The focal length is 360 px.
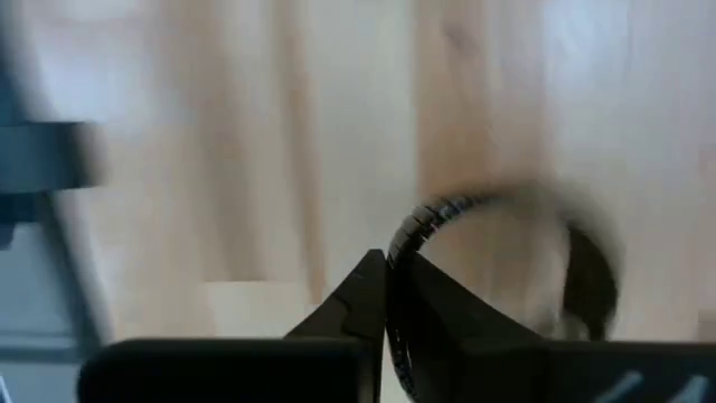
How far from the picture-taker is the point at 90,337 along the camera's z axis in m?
0.158

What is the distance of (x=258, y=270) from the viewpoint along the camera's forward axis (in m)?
0.135

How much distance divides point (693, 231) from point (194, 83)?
6.41 inches

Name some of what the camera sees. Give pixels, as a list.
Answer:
- black ribbed ring (505, 242)

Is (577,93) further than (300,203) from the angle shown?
No

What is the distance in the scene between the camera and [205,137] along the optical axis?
0.406ft

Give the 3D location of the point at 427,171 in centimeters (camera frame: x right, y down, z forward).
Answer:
(2.2, -1.0, 11.6)

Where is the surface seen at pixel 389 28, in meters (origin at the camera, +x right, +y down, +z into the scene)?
(0.009, -0.051, 0.106)

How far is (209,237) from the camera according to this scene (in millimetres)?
135

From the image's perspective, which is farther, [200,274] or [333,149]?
[200,274]

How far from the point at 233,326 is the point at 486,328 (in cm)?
11.3

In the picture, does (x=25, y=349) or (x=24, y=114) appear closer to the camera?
(x=24, y=114)

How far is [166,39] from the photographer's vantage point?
0.382 ft

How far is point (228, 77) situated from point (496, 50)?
0.083 metres

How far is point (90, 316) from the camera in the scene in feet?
0.507

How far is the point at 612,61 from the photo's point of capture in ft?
0.326

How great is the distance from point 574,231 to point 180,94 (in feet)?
0.446

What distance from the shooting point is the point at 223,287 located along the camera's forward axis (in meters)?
0.140
